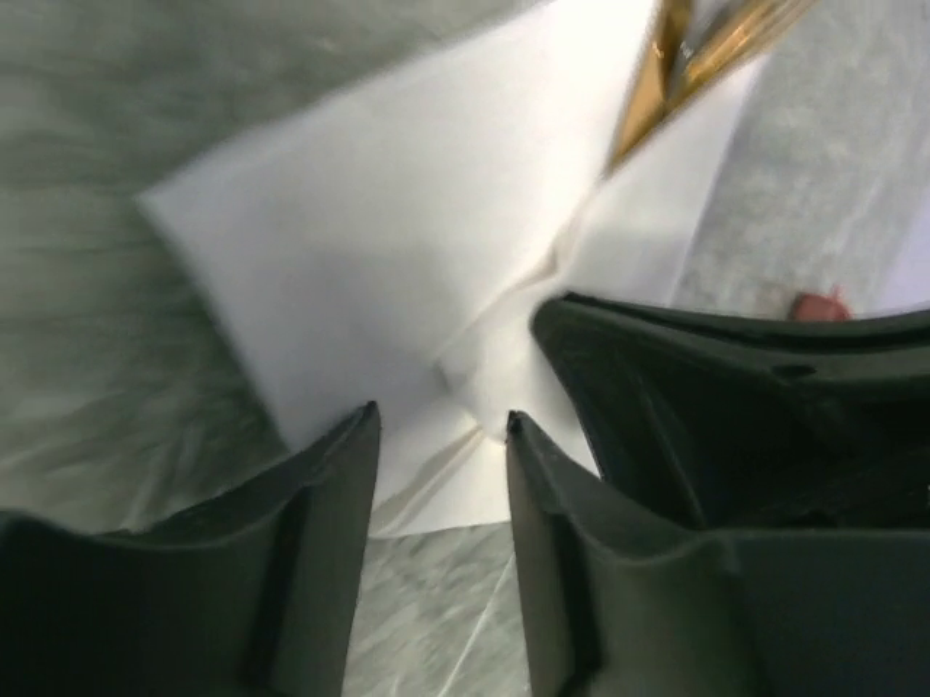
> Is the thin white paper napkin at (375, 240) at a distance of less than 86 mm from the tips of the gripper fingers? Answer yes or no.
yes
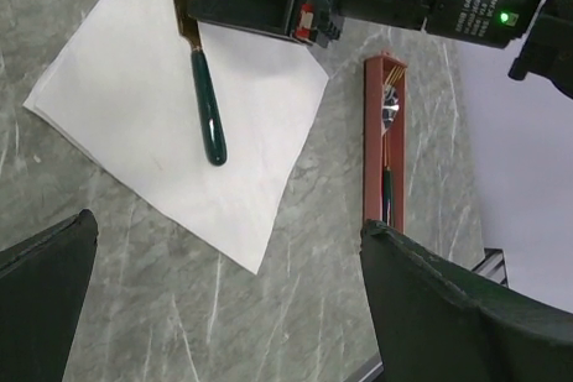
> Is the dark green handle at (204, 89) at a distance of less than 300 mm from the tips of the gripper fingers? Answer yes or no.
yes
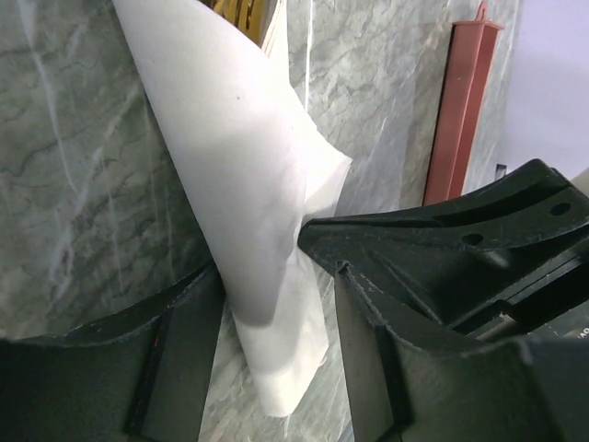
> Is the long thin red-brown tray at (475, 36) at a distance of less than 300 mm from the tips of the gripper fingers? Answer yes or no.
yes
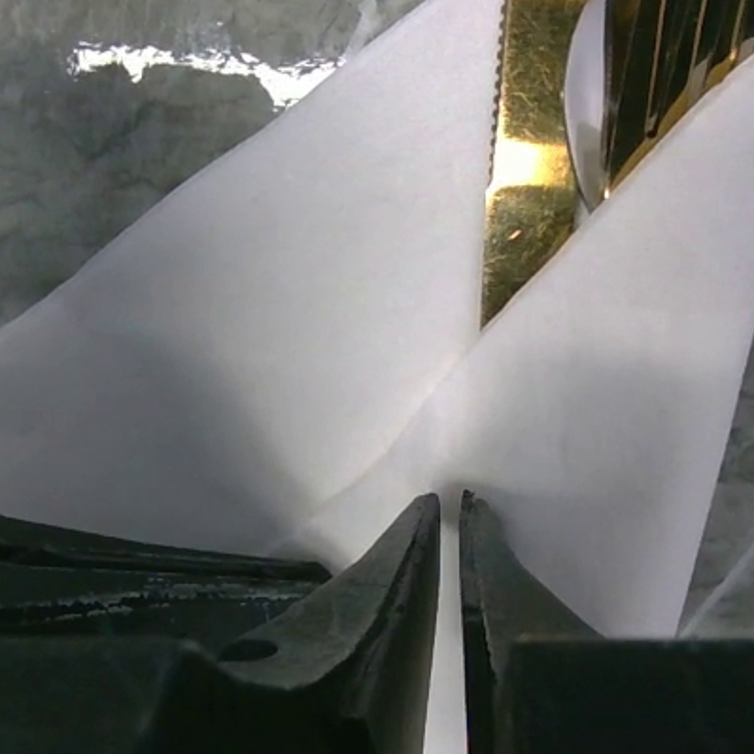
> Is the napkin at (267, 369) at a distance of less than 24 mm from the tips of the gripper fingers? Answer yes or no.
no
